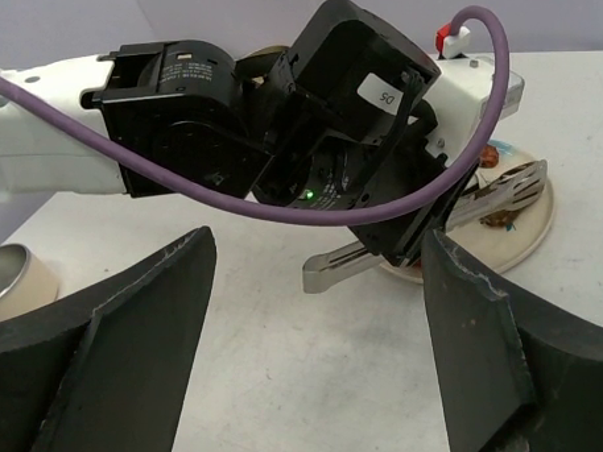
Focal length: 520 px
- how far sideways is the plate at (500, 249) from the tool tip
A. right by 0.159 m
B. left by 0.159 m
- A. right by 0.159 m
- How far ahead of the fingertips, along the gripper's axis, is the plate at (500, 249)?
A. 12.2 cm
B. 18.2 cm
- B. 18.2 cm
